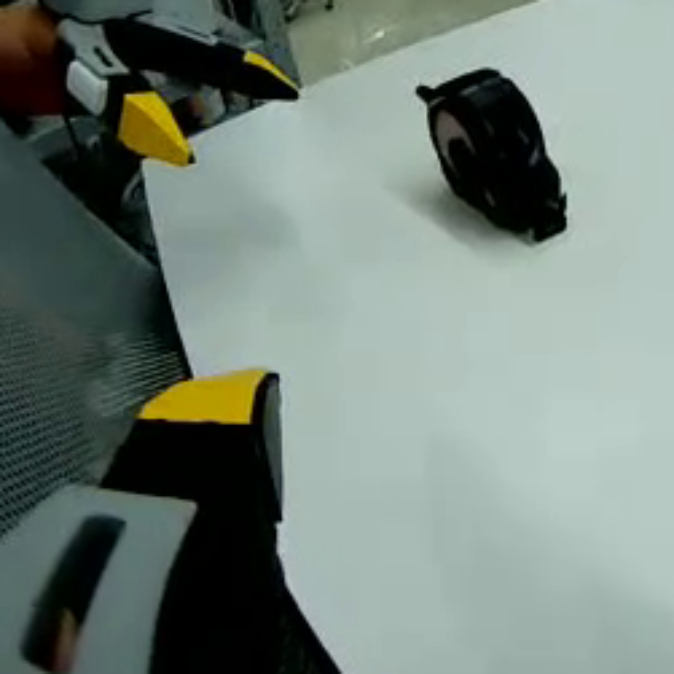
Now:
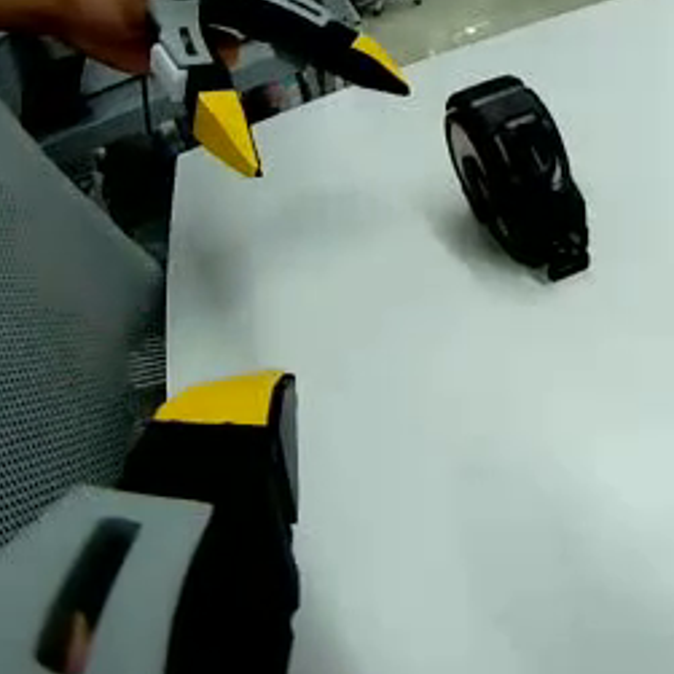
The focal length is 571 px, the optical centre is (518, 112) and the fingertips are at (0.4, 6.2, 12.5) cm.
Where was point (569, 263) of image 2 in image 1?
[551, 226]
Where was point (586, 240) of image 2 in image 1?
[564, 206]
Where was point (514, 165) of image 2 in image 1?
[500, 143]
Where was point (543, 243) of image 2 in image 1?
[526, 209]
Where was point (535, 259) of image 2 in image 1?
[520, 224]
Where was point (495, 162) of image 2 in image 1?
[484, 142]
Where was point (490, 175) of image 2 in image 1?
[479, 154]
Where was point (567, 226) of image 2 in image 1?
[545, 195]
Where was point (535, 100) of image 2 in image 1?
[514, 88]
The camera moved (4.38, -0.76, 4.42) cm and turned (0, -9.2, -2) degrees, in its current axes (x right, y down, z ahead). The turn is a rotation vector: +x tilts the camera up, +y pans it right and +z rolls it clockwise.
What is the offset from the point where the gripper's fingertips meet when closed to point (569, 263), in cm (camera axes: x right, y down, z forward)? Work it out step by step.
Same point in image 1: (551, 226)
Lens distortion: small
Without the rotation = (551, 226) rotated by (0, 9.2, 2) degrees = (641, 231)
Shift in x = 641 - 569 = 72 px
Pixels from centre = 641 - 518 = 123 px
Depth = (focal length * move right - pixels from centre * move ahead) / shift = (571 * 4.38 - 123 * 4.42) / 72 = (2500.98 - 543.66) / 72 = 1957.32 / 72 = 27.2 cm
Right of the camera ~ 2.5 cm
Down from the camera ~ 7.4 cm
From the fingertips = (right, down, depth) - fingertips = (2.5, 7.4, 27.2) - (0.4, 6.2, 12.5) = (2.1, 1.2, 14.7) cm
Between the fingers? no
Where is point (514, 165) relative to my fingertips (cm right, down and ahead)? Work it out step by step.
Same point in image 1: (500, 143)
Lens distortion: small
Without the rotation = (500, 143) rotated by (0, 9.2, 2) degrees = (591, 144)
Shift in x = 591 - 514 = 77 px
Pixels from centre = 591 - 518 = 73 px
Depth = (focal length * move right - pixels from centre * move ahead) / shift = (571 * 4.38 - 73 * 4.42) / 77 = (2500.98 - 322.66) / 77 = 2178.32 / 77 = 28.3 cm
Right of the camera = (x - centre x) * depth / focal length = (514 - 518) * 28.3 / 571 = -0.2 cm
Down from the camera = (y - centre y) * depth / focal length = (165 - 112) * 28.3 / 571 = 2.6 cm
From the fingertips = (right, down, depth) - fingertips = (-0.2, 2.6, 28.3) - (0.4, 6.2, 12.5) = (-0.6, -3.6, 15.8) cm
Between the fingers? no
